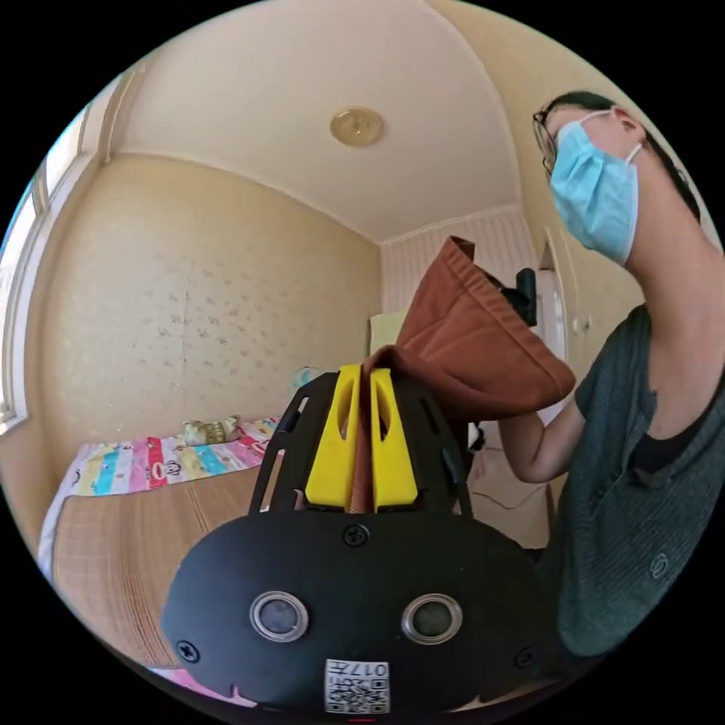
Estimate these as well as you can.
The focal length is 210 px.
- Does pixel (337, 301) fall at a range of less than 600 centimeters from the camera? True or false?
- True
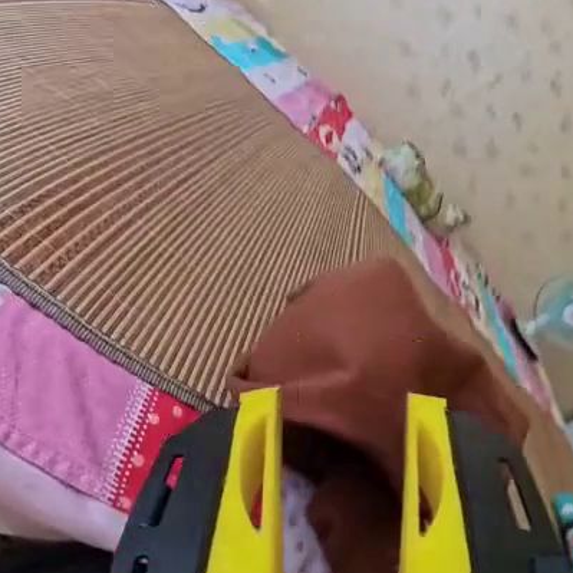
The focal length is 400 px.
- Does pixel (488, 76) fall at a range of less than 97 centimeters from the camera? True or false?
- False
